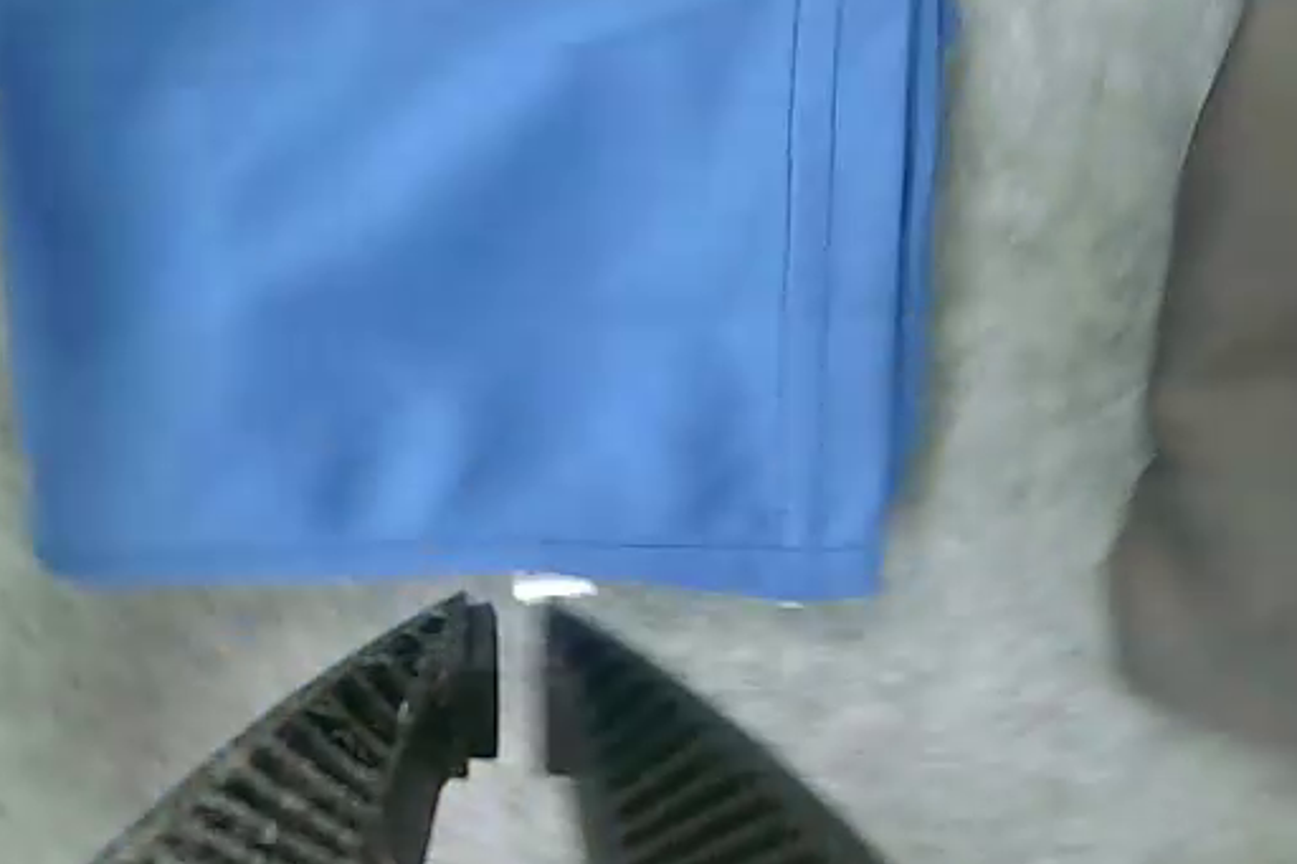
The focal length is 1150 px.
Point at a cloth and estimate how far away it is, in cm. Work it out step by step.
Location: (464, 229)
Opposite edges: (3, 243), (925, 243)
Size in pixels = 925 - 3 = 922 px
True size ≈ 17.8 cm
Distance = focal length · true size / size in pixels = 1150 · 17.8 / 922 = 22.2 cm
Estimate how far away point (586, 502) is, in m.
0.228
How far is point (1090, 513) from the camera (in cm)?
22.4
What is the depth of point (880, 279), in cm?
21.4
